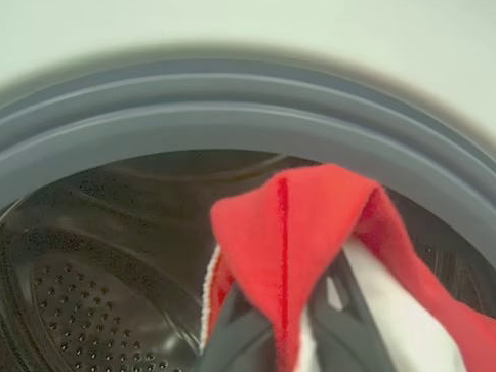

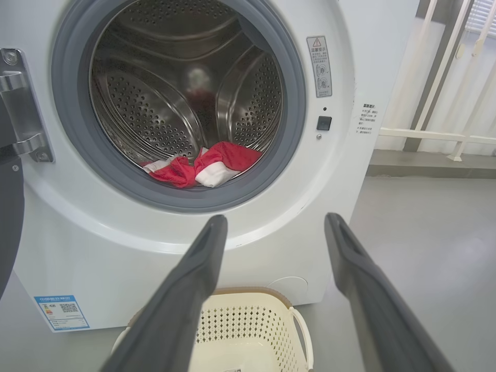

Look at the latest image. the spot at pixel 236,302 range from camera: 51.5 centimeters.
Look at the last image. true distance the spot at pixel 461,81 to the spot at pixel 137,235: 193.5 centimeters.
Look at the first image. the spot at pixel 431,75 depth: 16.9 centimeters.
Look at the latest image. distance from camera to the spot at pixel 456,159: 158.3 centimeters.
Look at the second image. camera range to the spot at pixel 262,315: 52.8 centimeters.
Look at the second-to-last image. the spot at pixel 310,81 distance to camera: 17.2 centimeters.
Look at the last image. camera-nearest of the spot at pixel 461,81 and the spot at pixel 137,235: The spot at pixel 137,235.
